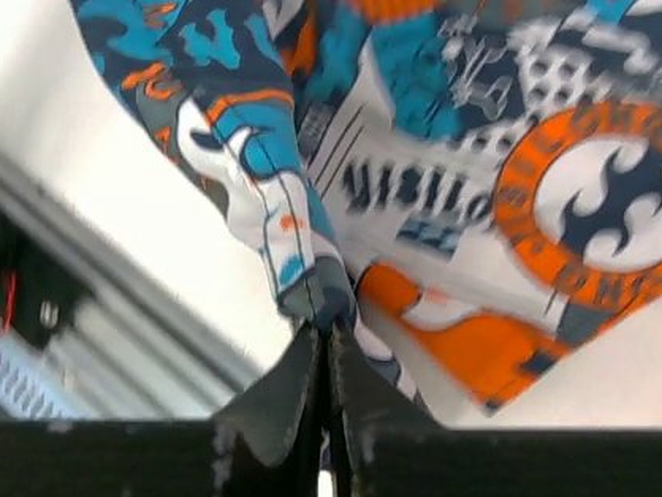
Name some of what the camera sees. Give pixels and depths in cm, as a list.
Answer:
- round orange emblem (621, 198): 42.4 cm

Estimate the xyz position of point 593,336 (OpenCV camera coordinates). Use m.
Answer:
(0.178, 0.059, 0.418)

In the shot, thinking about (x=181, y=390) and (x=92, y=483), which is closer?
(x=92, y=483)

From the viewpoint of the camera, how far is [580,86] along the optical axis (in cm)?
44.4

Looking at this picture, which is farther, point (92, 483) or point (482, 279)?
point (482, 279)

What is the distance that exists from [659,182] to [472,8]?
0.189 m

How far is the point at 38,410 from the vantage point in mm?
493

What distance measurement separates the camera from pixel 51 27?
0.563 m

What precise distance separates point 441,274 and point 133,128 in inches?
11.29

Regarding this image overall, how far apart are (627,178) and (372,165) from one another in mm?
179

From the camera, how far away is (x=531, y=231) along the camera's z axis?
0.435 meters

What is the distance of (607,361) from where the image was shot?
0.418 m

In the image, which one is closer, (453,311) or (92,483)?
(92,483)

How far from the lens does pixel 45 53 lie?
56.0cm

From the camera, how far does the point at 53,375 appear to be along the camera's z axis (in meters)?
0.499

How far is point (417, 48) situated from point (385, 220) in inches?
5.37

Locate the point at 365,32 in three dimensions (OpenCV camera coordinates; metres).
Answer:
(0.027, -0.171, 0.486)

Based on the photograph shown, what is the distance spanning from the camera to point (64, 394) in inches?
19.47
